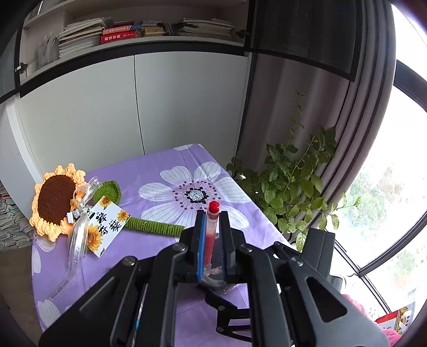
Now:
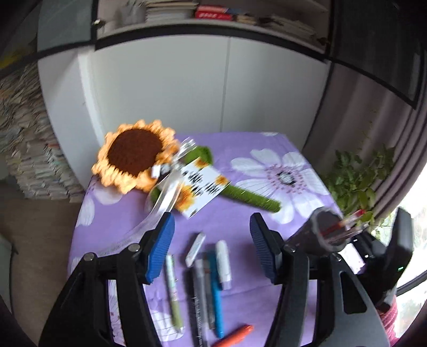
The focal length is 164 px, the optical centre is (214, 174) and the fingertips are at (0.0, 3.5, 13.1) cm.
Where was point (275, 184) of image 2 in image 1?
[183, 205]
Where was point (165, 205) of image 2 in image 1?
[77, 250]
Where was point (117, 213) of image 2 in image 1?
[53, 259]
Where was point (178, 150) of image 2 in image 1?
[85, 193]
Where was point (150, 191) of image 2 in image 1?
[69, 237]
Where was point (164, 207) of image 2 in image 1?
[77, 252]
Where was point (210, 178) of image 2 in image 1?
[113, 215]
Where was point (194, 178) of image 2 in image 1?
[100, 218]
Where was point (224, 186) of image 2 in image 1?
[125, 221]
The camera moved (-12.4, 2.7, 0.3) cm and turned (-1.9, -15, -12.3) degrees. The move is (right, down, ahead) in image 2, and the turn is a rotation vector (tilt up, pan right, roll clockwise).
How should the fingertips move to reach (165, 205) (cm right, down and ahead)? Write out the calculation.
In image 1: (77, 250)
Lens distortion: too large to triangulate
Estimated depth ≈ 24.3 cm
Right of the camera ≈ -7.5 cm
Down from the camera ≈ 4.7 cm
From the fingertips = (right, down, depth) - fingertips = (-7.5, 4.7, 24.3) - (0.0, 3.5, 13.1) = (-7.5, 1.2, 11.2) cm
Between the fingers? no
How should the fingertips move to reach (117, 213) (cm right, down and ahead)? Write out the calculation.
In image 1: (53, 259)
Lens distortion: too large to triangulate
Estimated depth ≈ 27.0 cm
Right of the camera ≈ -18.8 cm
Down from the camera ≈ 7.5 cm
From the fingertips = (right, down, depth) - fingertips = (-18.8, 7.5, 27.0) - (0.0, 3.5, 13.1) = (-18.8, 4.0, 13.9) cm
Between the fingers? no
